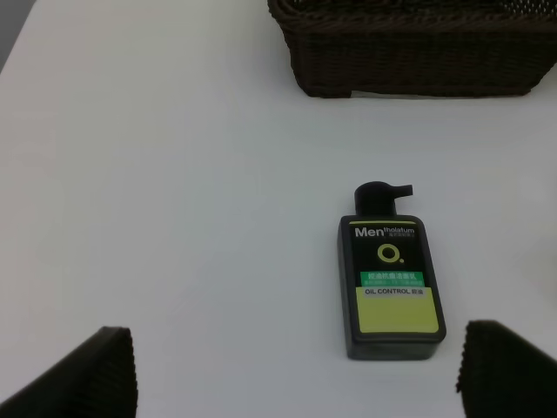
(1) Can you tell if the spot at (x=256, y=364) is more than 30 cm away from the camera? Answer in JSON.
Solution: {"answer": true}
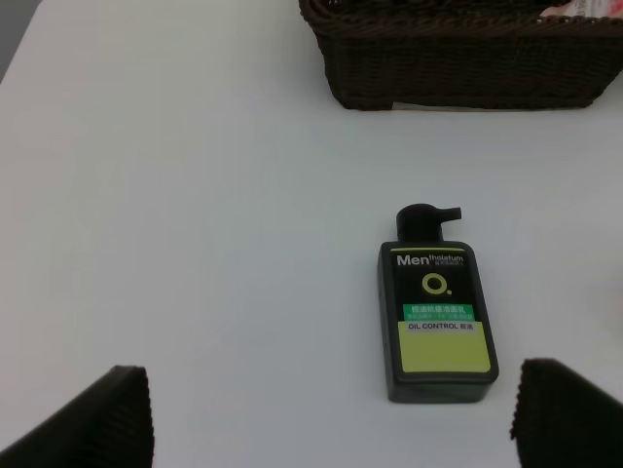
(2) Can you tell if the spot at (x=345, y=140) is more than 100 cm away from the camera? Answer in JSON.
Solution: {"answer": false}
